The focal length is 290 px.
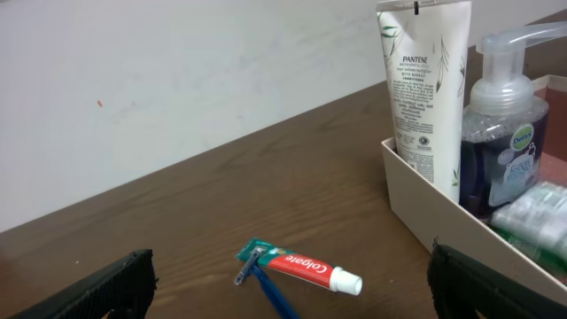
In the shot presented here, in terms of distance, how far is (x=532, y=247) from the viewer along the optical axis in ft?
0.729

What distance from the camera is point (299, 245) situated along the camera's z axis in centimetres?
32.7

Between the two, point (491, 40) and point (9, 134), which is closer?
point (491, 40)

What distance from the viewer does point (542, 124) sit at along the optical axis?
0.236 meters

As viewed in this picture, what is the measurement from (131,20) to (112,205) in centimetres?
33.7

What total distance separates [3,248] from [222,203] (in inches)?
17.79

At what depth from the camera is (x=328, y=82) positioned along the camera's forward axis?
62.6cm

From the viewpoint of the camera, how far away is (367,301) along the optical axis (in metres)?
0.250

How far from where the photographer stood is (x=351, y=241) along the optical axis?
309mm

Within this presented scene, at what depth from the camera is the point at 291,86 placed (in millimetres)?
610

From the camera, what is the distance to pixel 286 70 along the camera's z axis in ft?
1.942

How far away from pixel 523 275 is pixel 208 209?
14.76 inches

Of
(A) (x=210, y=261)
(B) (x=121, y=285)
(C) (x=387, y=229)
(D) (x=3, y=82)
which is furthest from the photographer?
(D) (x=3, y=82)

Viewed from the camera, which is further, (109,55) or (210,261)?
(109,55)

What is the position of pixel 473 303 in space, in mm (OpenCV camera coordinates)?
(48, 37, 73)

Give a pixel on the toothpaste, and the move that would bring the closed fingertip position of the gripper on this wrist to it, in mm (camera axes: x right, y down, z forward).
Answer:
(305, 265), offset (20, 67, 180)

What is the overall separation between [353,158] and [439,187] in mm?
191

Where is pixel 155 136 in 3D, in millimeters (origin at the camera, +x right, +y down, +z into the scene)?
(-267, -48, 588)

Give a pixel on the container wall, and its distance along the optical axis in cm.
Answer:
[425, 204], 23.7 cm
